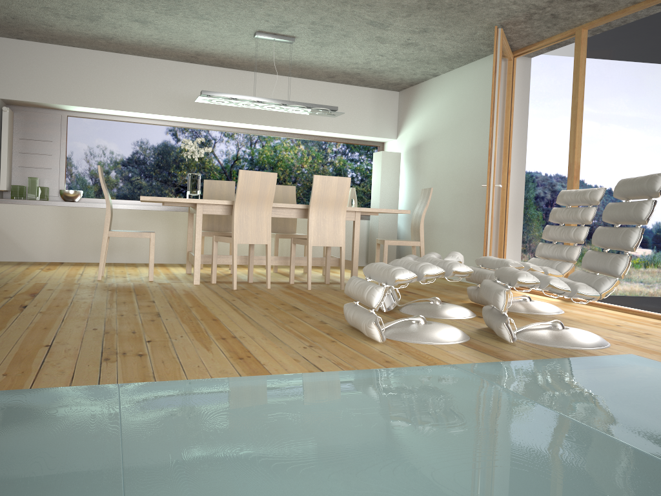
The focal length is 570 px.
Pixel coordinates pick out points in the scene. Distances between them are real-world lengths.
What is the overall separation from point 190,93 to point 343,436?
6022 millimetres

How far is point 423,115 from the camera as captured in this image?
7.35 meters

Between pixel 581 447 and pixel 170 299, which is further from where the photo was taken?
pixel 170 299

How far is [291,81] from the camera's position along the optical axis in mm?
7432

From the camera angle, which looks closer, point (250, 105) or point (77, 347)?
point (77, 347)

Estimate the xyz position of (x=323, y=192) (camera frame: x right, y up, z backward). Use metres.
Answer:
(-0.06, 0.34, -5.07)

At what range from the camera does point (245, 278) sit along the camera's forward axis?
228 inches

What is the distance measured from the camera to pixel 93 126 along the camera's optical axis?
7.00 meters

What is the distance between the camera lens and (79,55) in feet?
21.4

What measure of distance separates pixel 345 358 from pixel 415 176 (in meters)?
5.13

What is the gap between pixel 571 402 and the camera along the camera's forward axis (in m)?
2.13

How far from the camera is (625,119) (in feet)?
15.2

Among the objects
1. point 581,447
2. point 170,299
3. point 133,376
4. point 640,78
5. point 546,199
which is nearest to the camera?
point 581,447

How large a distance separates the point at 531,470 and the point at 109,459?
3.61 feet

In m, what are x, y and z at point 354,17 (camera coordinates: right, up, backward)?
(0.22, 1.91, -5.12)

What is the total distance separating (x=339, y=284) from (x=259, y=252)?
2.05 m

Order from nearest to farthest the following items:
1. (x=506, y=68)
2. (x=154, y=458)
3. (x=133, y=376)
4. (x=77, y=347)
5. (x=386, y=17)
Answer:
(x=154, y=458) → (x=133, y=376) → (x=77, y=347) → (x=386, y=17) → (x=506, y=68)

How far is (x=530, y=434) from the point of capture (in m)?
1.78

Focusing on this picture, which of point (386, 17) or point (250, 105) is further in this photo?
point (250, 105)

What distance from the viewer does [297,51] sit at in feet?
20.6

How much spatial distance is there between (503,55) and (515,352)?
344 cm

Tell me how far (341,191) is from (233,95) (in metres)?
1.50

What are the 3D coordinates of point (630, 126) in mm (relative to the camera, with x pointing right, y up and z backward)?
(2399, 831, -4577)
